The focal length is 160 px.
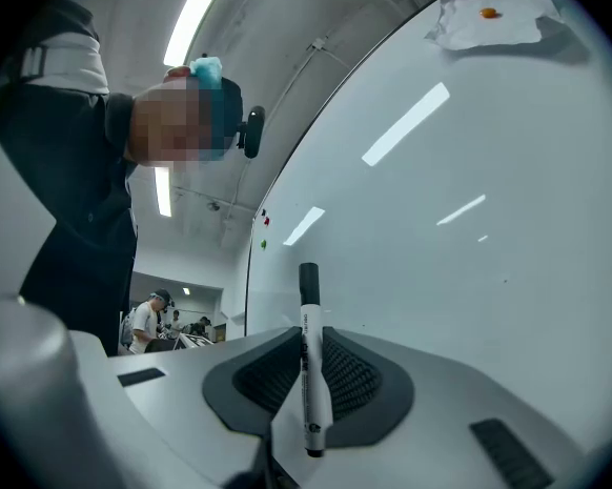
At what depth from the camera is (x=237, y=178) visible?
7.550 feet

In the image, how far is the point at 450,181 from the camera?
11.9cm

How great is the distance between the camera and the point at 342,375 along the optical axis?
0.245 ft

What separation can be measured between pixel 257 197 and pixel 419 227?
282.0cm

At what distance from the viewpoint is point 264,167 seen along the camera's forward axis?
2194mm

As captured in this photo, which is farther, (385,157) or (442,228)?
(385,157)

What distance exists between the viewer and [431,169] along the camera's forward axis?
0.14m

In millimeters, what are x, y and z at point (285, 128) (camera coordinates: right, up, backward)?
(-266, 1421, -1726)

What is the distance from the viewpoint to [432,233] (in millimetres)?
130

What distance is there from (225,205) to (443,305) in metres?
3.18

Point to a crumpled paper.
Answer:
[485,16]

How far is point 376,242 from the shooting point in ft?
0.61

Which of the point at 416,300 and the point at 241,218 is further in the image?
the point at 241,218

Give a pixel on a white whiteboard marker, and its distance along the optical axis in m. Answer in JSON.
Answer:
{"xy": [311, 375], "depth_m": 0.093}

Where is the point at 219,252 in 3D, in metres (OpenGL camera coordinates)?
(-2.134, -0.190, -3.671)

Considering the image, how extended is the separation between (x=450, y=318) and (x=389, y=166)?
7.60 inches

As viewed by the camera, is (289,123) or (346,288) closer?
(346,288)

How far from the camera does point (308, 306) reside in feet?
0.36

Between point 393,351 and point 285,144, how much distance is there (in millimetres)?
2324
